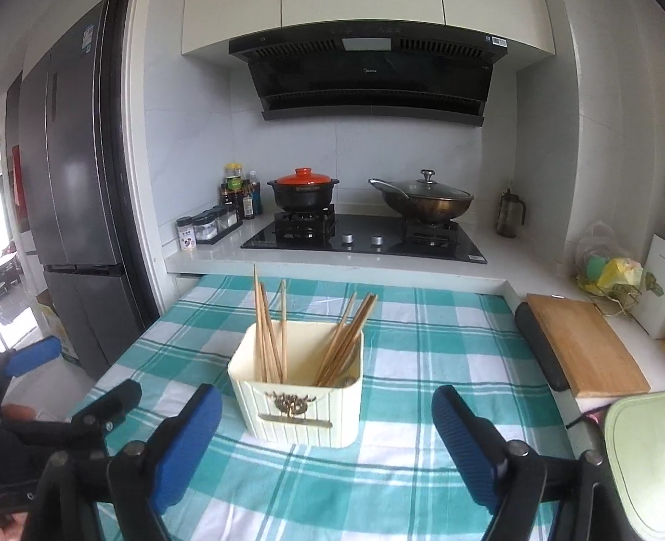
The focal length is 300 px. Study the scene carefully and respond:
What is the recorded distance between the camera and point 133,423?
1.187 feet

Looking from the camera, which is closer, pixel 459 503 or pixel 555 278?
pixel 459 503

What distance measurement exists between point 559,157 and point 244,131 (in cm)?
127.3

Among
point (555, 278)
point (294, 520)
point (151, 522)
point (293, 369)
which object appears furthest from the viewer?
point (555, 278)

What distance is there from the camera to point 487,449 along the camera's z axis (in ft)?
0.238

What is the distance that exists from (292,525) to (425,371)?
34.5cm

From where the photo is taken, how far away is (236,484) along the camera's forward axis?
11.53 inches

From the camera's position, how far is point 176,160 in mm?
879

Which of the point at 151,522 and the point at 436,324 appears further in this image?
the point at 436,324

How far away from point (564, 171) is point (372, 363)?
0.837 meters

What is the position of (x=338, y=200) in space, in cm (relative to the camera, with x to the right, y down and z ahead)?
(2.8, -31.1, 129.8)

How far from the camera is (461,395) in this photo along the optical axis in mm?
432

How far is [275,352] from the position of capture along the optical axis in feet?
1.347

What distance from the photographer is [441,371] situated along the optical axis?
0.487 m

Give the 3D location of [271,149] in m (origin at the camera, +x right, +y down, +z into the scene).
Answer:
(-0.271, -0.553, 1.248)

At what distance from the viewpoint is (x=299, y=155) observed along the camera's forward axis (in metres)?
1.242

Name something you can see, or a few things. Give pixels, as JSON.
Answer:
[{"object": "green lid", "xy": [658, 462]}, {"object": "wooden cutting board", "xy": [581, 346]}]

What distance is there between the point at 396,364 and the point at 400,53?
0.999 metres
